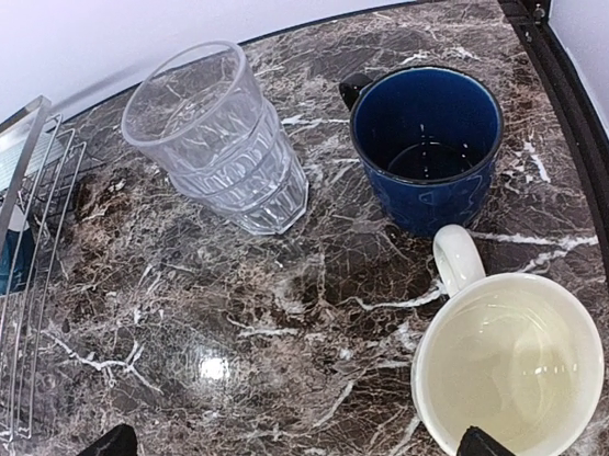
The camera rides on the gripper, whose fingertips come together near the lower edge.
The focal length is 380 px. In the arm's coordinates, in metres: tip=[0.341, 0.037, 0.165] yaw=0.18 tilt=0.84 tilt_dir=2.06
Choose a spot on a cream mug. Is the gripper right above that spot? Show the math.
Cream mug: pixel (508, 362)
Where the gripper would land: (376, 416)
Offset right in the image ≈ 0.088 m
Offset up in the image ≈ 0.028 m
Image right, in the arm's axes = (cos(yaw), sin(yaw)) = (cos(0.18), sin(0.18)) = (0.984, 0.179)
Image up, in the arm's axes = (-sin(yaw), cos(yaw)) = (-0.179, 0.984)
Move = offset right × image right + offset up × image up = 0.088 × (0.984, 0.179) + 0.028 × (-0.179, 0.984) = (0.082, 0.043) m
Target = tip + move = (0.341, 0.037) + (0.082, 0.043) = (0.423, 0.080) m
Length of the move = √(0.082² + 0.043²) = 0.093 m
Lined up (within 0.02 m)? 0.093 ≥ 0.02, so no
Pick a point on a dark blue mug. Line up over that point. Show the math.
Dark blue mug: pixel (425, 123)
Where the gripper would land: (376, 416)
Offset right in the image ≈ 0.056 m
Offset up in the image ≈ 0.190 m
Image right, in the arm's axes = (cos(yaw), sin(yaw)) = (cos(0.18), sin(0.18)) = (0.984, 0.179)
Image up, in the arm's axes = (-sin(yaw), cos(yaw)) = (-0.179, 0.984)
Move = offset right × image right + offset up × image up = 0.056 × (0.984, 0.179) + 0.190 × (-0.179, 0.984) = (0.021, 0.197) m
Target = tip + move = (0.341, 0.037) + (0.021, 0.197) = (0.362, 0.234) m
Length of the move = √(0.021² + 0.197²) = 0.198 m
Lined up before moving (within 0.02 m)? 0.198 ≥ 0.02, so no
